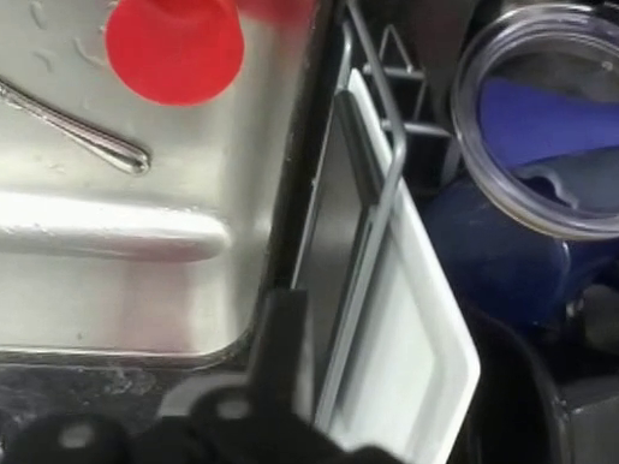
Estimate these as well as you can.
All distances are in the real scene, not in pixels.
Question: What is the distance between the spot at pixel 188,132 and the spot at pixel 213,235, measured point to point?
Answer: 74 mm

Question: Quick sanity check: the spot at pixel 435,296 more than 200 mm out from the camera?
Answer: yes

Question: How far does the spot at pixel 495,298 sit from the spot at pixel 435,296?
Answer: 44 mm

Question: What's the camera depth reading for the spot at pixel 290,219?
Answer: 524 mm

